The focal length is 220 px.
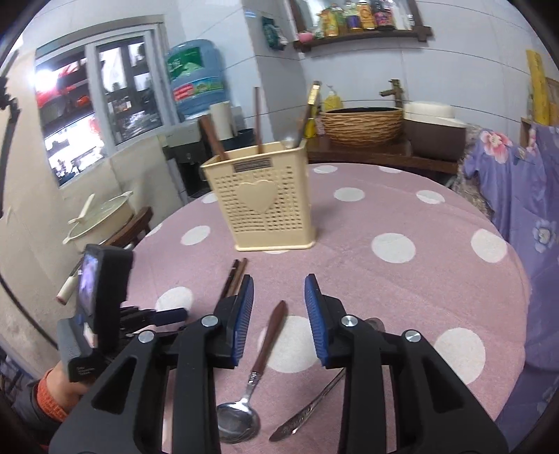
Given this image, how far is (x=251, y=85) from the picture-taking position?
0.854 metres

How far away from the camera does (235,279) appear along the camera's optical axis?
29.7cm

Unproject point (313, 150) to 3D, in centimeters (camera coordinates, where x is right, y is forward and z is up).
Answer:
(14.2, 84.0, 31.3)

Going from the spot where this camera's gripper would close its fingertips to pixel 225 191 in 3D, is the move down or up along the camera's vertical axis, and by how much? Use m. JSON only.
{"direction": "up", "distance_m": 0.086}

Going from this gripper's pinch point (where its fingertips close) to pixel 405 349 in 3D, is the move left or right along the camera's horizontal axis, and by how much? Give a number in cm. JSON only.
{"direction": "right", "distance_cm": 4.4}

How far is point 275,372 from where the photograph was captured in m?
0.176

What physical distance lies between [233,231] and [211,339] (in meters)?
0.279

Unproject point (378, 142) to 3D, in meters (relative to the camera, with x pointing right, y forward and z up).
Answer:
(0.382, 0.713, 0.321)

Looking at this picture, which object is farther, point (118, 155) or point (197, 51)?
point (118, 155)

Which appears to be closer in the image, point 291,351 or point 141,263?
point 291,351

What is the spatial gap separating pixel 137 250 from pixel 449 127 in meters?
0.929

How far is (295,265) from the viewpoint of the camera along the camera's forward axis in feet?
1.003

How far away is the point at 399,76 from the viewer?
75.5cm

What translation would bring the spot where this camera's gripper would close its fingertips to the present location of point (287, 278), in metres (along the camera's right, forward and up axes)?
(0.011, 0.158, -0.034)

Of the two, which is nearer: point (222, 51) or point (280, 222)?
point (280, 222)

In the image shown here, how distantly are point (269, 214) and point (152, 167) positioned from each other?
972 millimetres

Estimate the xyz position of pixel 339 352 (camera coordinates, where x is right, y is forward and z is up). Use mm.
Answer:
(22, 65, -45)

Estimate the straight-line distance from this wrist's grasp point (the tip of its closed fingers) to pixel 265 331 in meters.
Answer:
0.123

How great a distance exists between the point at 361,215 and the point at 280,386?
31.0cm

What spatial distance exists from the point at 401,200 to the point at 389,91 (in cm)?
73.6

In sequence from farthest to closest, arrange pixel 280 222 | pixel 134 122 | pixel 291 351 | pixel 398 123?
pixel 134 122 > pixel 398 123 > pixel 280 222 > pixel 291 351

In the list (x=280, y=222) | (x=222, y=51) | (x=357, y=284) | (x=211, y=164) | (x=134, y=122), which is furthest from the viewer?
(x=134, y=122)

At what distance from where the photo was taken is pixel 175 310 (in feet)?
0.777

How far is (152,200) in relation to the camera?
1.000 m

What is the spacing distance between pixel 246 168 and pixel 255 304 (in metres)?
0.175

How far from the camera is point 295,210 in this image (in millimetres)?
299

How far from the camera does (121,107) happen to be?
0.800 meters
